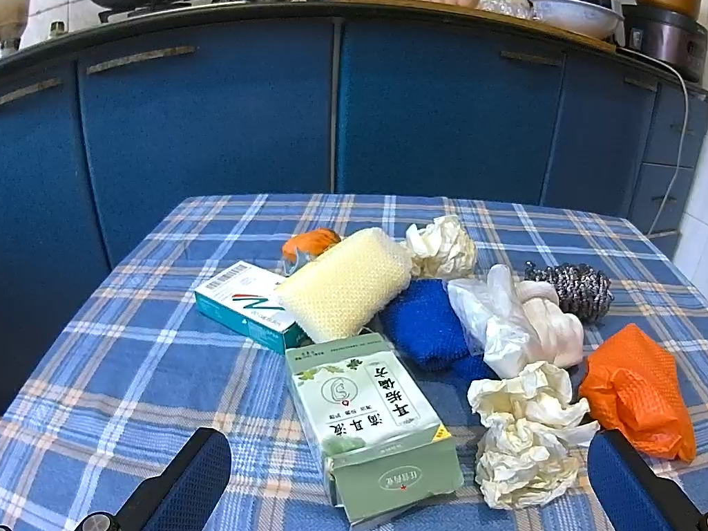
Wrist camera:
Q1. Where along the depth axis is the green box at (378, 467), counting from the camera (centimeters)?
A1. approximately 17 cm

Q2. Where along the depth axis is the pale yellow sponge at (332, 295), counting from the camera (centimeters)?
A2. approximately 25 cm

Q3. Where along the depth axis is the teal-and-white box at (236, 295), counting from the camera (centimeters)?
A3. approximately 27 cm

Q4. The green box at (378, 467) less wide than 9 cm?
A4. yes

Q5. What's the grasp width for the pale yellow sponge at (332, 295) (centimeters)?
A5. approximately 5 cm

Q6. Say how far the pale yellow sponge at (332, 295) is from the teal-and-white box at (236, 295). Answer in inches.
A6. approximately 3 in

